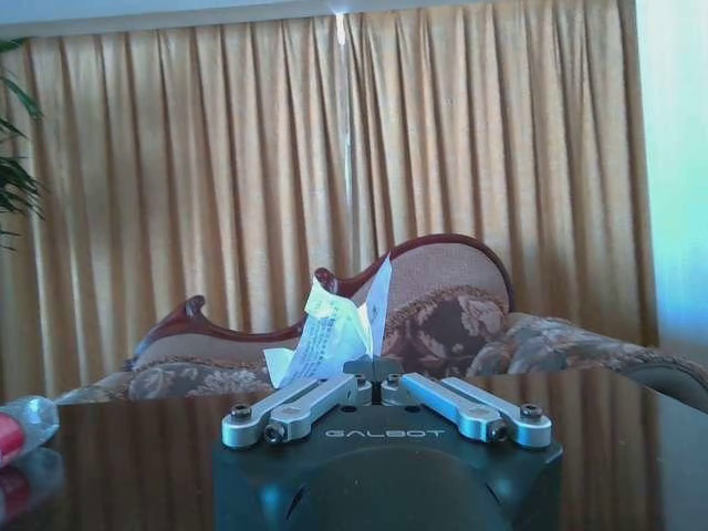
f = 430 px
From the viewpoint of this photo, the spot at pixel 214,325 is 1.88 m away.
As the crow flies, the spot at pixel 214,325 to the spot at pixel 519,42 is 2.23 m.
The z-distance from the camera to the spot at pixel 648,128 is 1.96 m.
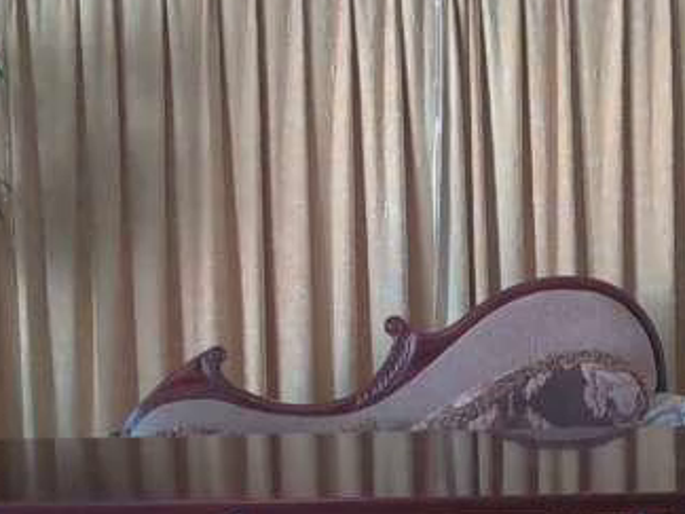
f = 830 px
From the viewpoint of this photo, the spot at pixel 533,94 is 3.09 m away.
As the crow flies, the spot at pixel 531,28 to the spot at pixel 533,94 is 0.24 m.
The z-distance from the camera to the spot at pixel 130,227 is 3.19 m.
